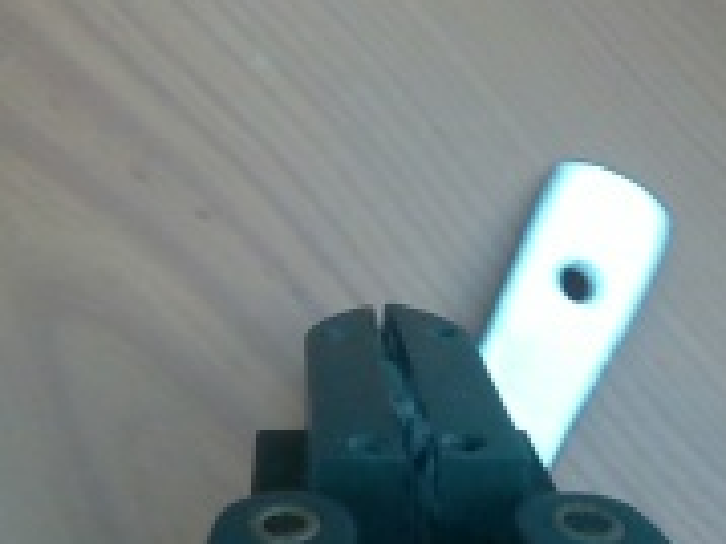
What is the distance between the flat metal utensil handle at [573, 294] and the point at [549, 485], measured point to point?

5 cm

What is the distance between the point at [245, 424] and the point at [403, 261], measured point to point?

3 cm

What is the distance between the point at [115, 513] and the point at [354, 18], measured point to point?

8 cm

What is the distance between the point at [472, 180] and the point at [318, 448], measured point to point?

6 cm

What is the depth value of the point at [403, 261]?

13 cm

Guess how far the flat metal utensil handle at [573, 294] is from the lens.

13 cm

